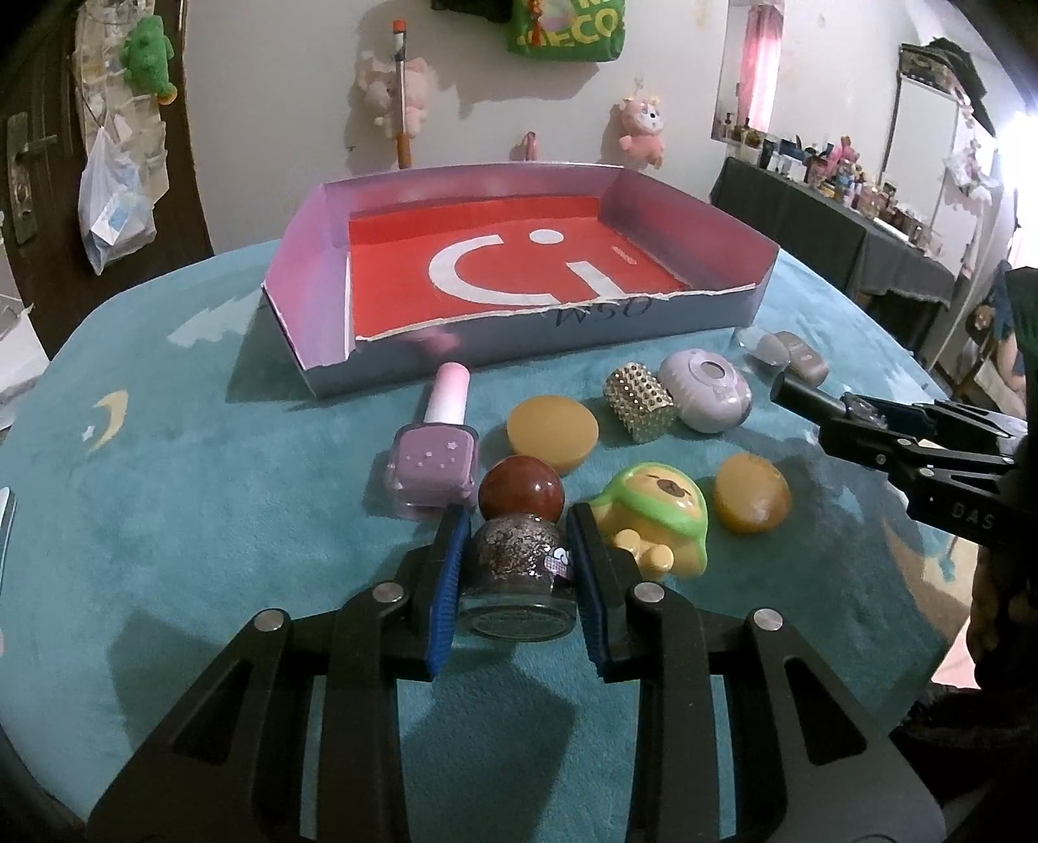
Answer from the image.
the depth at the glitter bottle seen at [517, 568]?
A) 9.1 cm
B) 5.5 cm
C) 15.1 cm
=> A)
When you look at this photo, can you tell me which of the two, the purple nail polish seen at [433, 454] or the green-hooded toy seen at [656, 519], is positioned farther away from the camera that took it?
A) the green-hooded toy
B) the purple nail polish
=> B)
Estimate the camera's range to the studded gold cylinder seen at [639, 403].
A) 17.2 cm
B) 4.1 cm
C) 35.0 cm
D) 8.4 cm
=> A)
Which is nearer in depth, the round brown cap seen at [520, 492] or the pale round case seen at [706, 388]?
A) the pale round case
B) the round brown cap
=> B)
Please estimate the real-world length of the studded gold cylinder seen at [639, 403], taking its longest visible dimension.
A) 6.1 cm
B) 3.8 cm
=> B)
